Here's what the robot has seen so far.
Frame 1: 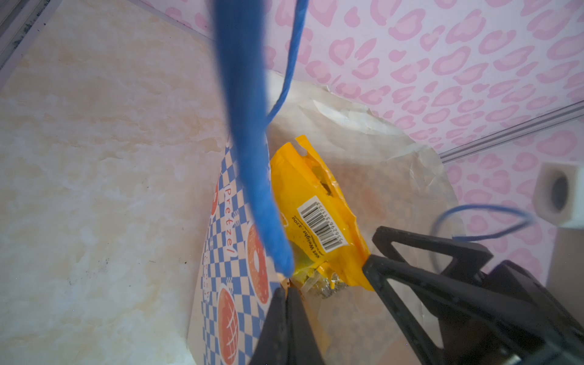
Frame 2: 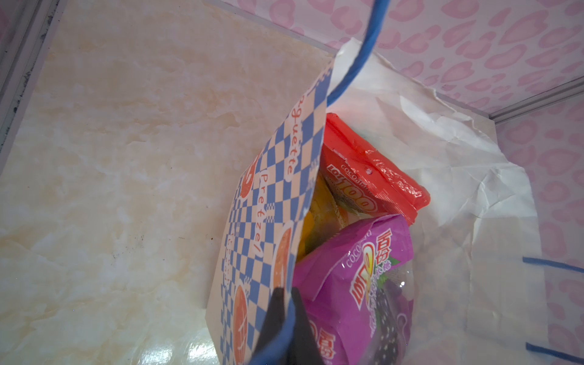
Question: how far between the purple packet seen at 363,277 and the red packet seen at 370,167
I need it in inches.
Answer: approximately 3.8 inches

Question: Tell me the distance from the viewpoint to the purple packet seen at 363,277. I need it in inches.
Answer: approximately 5.6 inches

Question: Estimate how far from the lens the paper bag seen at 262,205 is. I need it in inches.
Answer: approximately 4.8 inches

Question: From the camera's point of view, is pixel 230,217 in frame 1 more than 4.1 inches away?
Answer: yes

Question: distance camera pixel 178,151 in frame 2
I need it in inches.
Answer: approximately 13.2 inches

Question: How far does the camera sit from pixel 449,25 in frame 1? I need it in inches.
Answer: approximately 16.5 inches

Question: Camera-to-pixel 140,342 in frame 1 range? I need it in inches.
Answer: approximately 10.5 inches

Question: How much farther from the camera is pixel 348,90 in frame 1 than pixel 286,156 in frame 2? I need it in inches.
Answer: 18.6 inches

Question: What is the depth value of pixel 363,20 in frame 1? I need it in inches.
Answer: approximately 16.6 inches

